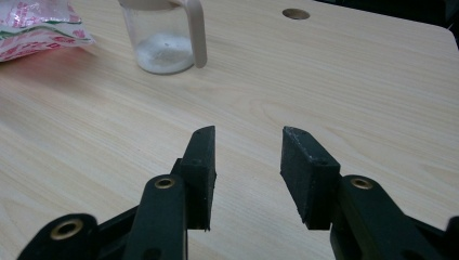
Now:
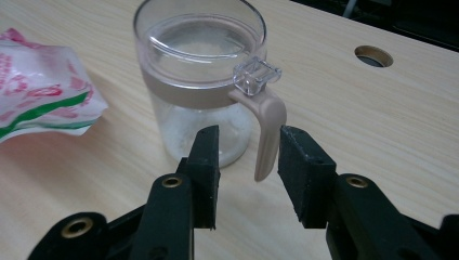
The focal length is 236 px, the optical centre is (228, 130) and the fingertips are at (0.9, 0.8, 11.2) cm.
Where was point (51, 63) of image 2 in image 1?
[54, 2]
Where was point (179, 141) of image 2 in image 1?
[148, 60]
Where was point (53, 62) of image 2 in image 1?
[56, 2]
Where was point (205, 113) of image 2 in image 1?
[158, 15]
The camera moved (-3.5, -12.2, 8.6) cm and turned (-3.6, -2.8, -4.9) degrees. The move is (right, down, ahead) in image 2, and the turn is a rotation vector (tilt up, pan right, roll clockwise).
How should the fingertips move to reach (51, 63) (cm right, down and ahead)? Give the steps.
Match in image 1: (54, 2)
Lens distortion: small
Without the rotation = (54, 2) rotated by (3.6, 2.8, 4.9) degrees = (77, -27)
Disparity in y = -27 - 63 = -90 px
Pixels from centre = -27 - 130 = -157 px
Depth = (focal length * move down - pixels from centre * move ahead) / disparity = (236 * (-12.2) - (-157) * 8.6) / (-90) = (-2879.2 - (-1350.2)) / (-90) = -1529 / (-90) = 17.0 cm
Right of the camera ≈ -12.9 cm
Down from the camera ≈ -4.9 cm
Offset = (right, down, depth) - fingertips = (-12.9, -4.9, 17.0) - (0.9, 0.8, 11.2) = (-13.8, -5.7, 5.8) cm
Would the fingertips close on that exact spot? no
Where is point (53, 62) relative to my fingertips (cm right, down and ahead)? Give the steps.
Match in image 1: (56, 2)
Lens distortion: small
Without the rotation = (56, 2) rotated by (3.6, 2.8, 4.9) degrees = (79, -27)
Disparity in y = -27 - 62 = -89 px
Pixels from centre = -27 - 130 = -157 px
Depth = (focal length * move down - pixels from centre * move ahead) / disparity = (236 * (-12.2) - (-157) * 8.6) / (-89) = (-2879.2 - (-1350.2)) / (-89) = -1529 / (-89) = 17.2 cm
Right of the camera ≈ -12.9 cm
Down from the camera ≈ -5.0 cm
Offset = (right, down, depth) - fingertips = (-12.9, -5.0, 17.2) - (0.9, 0.8, 11.2) = (-13.8, -5.8, 6.0) cm
Would the fingertips close on that exact spot? no
